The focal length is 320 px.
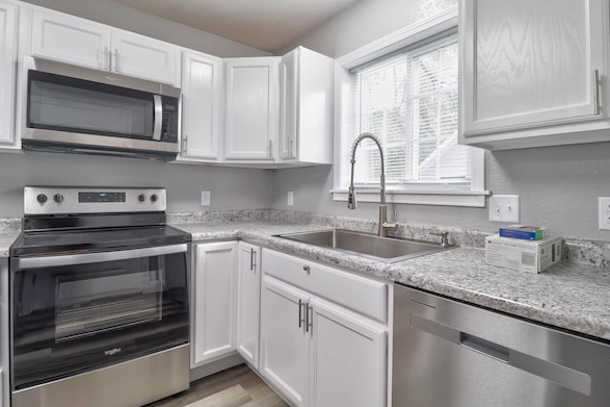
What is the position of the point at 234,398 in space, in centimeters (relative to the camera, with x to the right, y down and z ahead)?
(-41, 114, 189)

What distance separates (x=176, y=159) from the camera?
222cm

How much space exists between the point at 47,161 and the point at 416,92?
7.65ft

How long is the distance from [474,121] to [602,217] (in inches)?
22.9

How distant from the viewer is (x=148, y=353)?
176 cm

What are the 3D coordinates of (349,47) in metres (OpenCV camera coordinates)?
(0.32, -1.12, 2.24)

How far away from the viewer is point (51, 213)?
1.95m

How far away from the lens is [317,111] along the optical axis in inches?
90.1

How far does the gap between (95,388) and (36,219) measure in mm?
1033

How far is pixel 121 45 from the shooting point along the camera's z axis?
195 cm

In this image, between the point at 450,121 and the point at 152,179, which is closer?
the point at 450,121

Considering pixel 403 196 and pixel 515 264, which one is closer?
pixel 515 264

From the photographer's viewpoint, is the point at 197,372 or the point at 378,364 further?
the point at 197,372

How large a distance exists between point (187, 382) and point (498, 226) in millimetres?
1901

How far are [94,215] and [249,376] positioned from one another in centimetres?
146

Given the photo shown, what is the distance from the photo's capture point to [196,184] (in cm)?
258

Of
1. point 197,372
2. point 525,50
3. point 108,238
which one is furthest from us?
point 197,372

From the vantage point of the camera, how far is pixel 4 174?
1.91 meters

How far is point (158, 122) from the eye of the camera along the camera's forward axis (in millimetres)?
2001

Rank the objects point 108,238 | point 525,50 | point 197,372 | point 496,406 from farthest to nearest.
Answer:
1. point 197,372
2. point 108,238
3. point 525,50
4. point 496,406

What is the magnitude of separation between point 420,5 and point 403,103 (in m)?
0.54

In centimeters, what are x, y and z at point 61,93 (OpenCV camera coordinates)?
(-131, -60, 173)

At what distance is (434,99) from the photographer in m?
1.80
